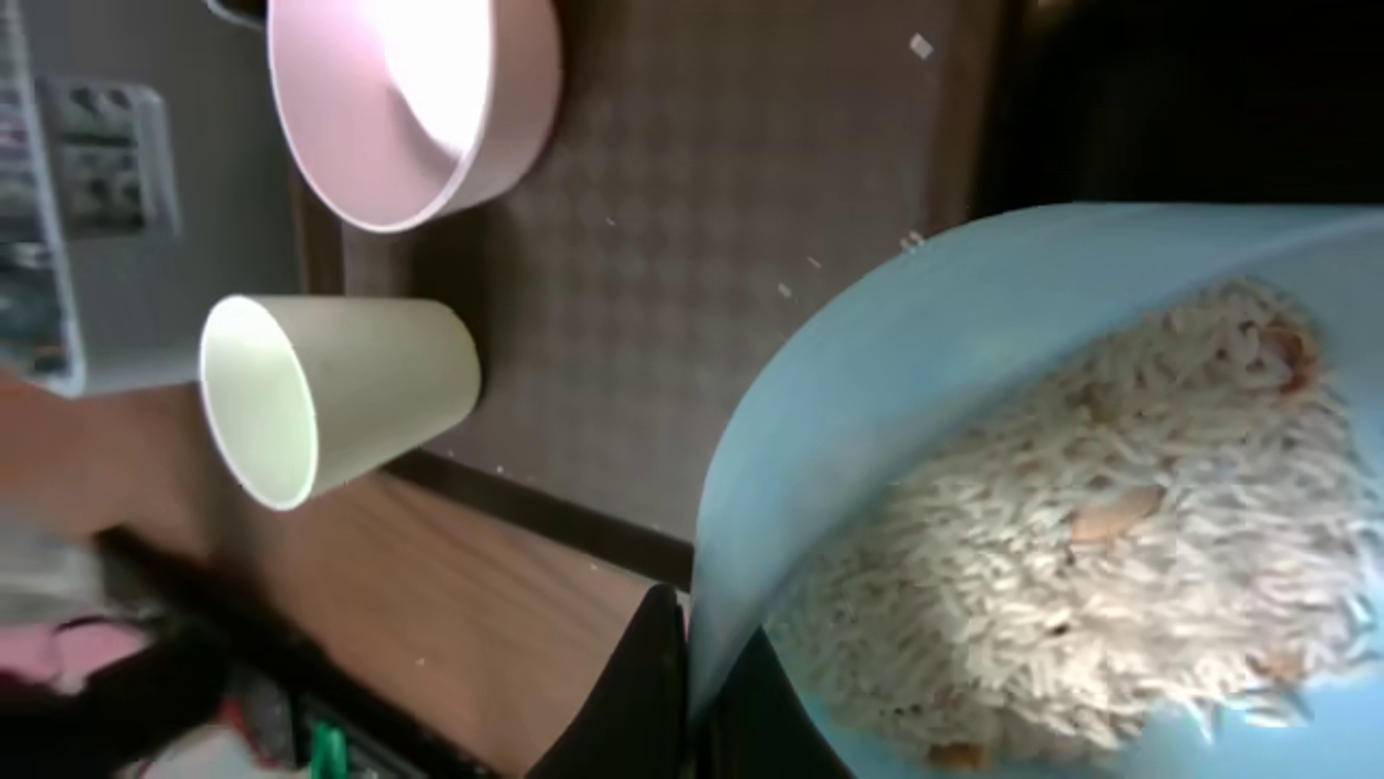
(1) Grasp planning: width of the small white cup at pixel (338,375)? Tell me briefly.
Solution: 0.070 metres wide.
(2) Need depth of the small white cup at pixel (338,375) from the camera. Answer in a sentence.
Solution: I'd say 0.241 metres.
